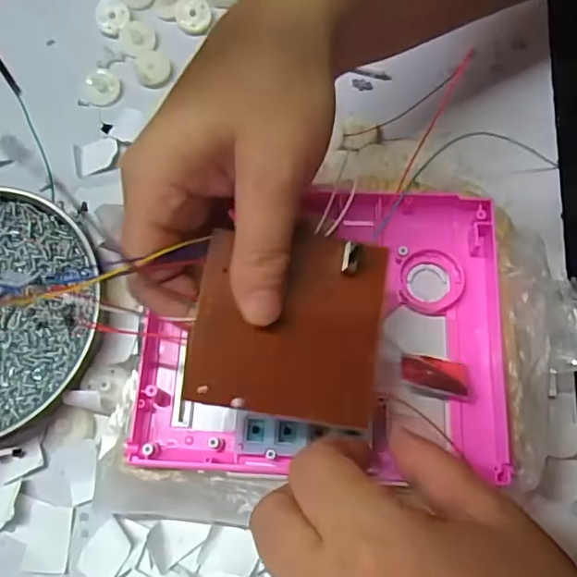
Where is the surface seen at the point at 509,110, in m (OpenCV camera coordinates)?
(0.135, -0.109, 0.340)

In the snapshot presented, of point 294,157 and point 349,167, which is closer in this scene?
point 294,157

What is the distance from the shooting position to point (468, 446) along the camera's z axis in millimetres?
240

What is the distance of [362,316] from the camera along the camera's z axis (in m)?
0.219

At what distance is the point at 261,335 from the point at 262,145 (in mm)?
71

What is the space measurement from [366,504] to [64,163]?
0.894 ft

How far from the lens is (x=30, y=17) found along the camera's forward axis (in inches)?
14.67

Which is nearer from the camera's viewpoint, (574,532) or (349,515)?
(349,515)

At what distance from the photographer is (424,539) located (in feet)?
0.506

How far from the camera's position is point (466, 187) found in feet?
0.932

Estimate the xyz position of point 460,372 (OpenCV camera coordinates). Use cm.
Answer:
(7.9, 3.8, 25.5)

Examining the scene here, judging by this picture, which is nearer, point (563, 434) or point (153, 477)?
point (153, 477)

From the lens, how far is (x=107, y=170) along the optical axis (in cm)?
33.1

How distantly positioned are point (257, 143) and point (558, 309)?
0.549ft

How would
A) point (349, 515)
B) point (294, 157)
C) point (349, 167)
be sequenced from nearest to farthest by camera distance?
point (349, 515)
point (294, 157)
point (349, 167)

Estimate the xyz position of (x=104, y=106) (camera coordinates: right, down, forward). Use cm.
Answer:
(-11.6, -11.5, 35.0)

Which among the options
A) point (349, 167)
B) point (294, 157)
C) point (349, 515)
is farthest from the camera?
point (349, 167)

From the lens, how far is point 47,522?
0.271 m

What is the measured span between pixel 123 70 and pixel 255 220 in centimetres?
22.1

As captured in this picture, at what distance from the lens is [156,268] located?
201 millimetres

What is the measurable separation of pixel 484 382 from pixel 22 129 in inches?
11.99

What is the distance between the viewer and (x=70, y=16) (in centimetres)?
37.0

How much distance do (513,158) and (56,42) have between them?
0.986ft
